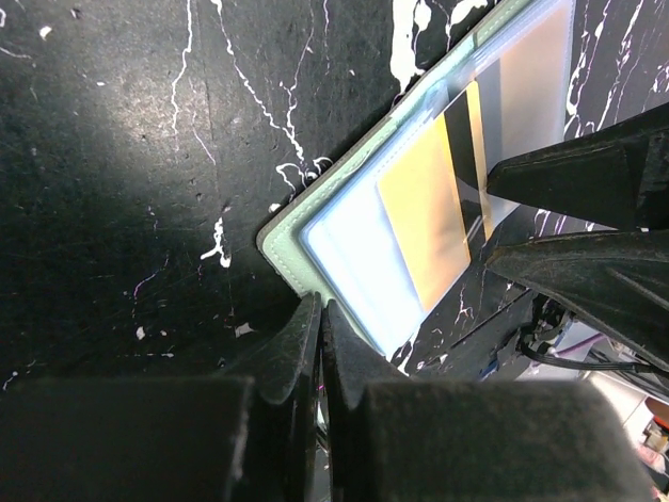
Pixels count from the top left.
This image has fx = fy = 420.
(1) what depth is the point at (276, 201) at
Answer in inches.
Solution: 4.8 in.
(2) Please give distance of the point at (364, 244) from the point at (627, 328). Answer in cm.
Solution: 10.2 cm.
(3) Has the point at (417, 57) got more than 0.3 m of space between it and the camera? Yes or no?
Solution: No.
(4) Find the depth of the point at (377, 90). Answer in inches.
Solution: 5.0 in.
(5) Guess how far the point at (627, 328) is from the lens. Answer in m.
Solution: 0.153 m.
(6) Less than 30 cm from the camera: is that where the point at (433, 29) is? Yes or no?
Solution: Yes.
